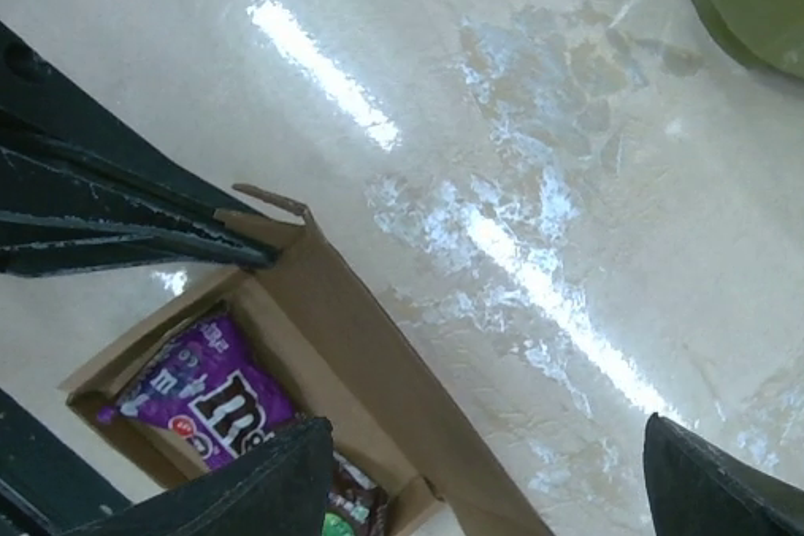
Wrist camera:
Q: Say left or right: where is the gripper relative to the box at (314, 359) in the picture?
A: right
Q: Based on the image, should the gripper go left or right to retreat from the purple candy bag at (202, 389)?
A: right
